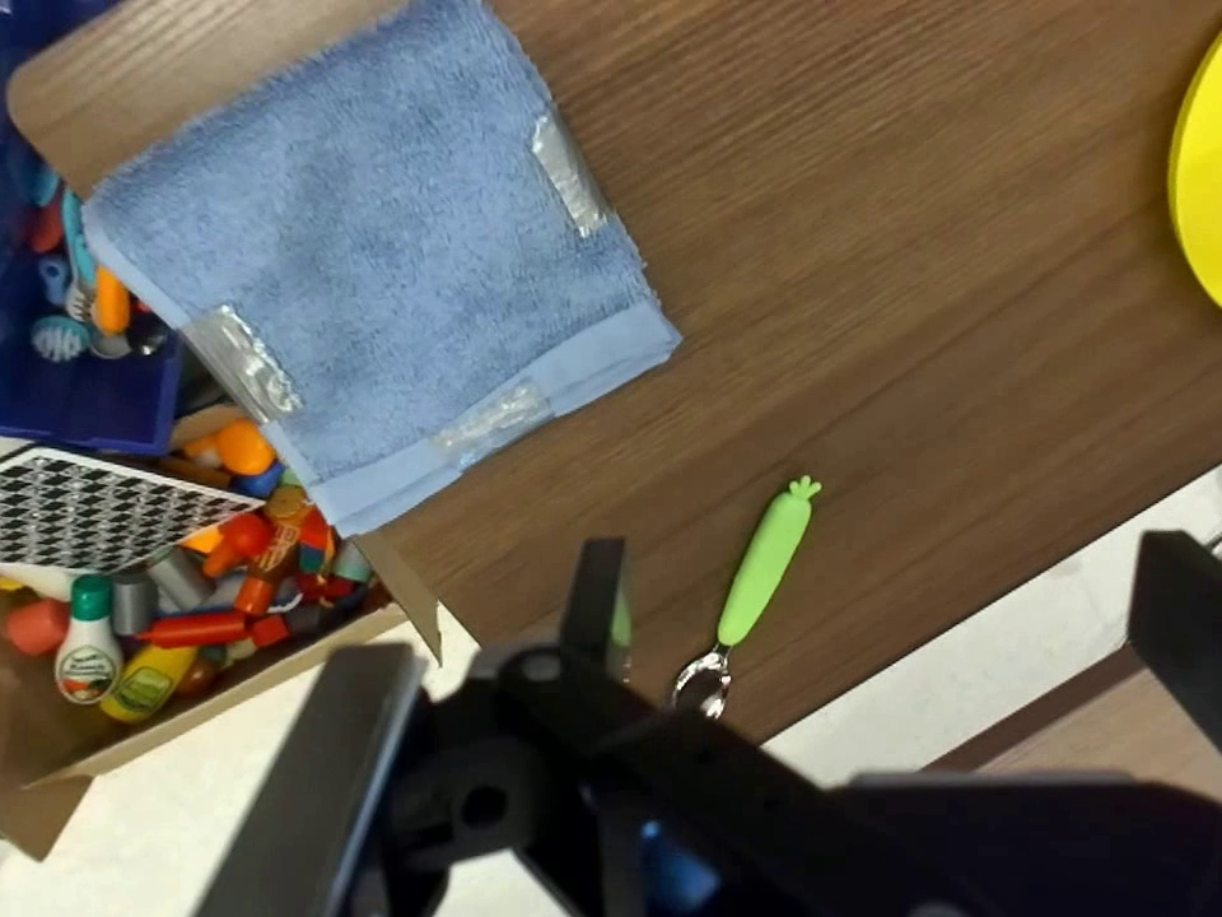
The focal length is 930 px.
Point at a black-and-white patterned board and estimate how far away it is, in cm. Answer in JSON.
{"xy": [74, 508], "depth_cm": 83.3}
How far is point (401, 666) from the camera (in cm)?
10.8
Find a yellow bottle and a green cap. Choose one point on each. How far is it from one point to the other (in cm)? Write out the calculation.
Yellow bottle: pixel (145, 684), depth ≈ 102.7 cm
Green cap: pixel (91, 596), depth ≈ 97.2 cm
Gap in the image plane ≈ 10.7 cm
Depth gap = 102.7 − 97.2 = 5.5 cm
Total distance = √(gap in the image plane² + depth gap²) = √(10.7² + 5.5²) = 12.0 cm
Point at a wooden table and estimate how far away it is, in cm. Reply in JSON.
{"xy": [927, 320], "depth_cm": 43.8}
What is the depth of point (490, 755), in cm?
10.3
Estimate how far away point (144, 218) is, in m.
0.332
